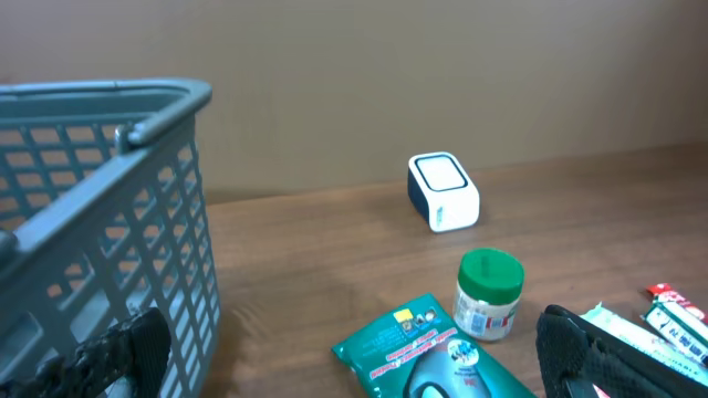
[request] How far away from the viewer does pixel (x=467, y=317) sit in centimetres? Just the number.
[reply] 39
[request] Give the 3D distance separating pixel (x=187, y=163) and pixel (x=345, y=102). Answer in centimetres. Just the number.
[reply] 40
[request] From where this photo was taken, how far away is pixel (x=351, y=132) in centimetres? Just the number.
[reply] 68
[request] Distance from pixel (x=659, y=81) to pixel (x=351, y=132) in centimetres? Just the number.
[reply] 67
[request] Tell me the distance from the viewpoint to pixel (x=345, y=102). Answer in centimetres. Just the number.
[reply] 65
